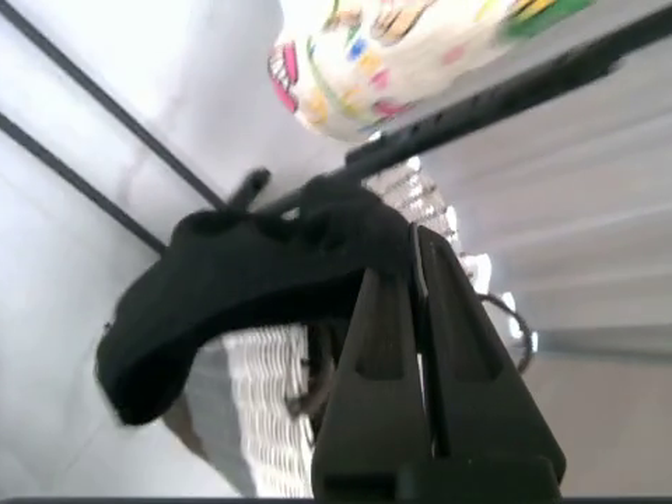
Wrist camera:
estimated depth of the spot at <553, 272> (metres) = 1.274
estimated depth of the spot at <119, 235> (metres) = 0.785
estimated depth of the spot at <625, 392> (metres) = 1.219
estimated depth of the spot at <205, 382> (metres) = 0.602
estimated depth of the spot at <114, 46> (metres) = 0.826
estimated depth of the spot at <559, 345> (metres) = 1.436
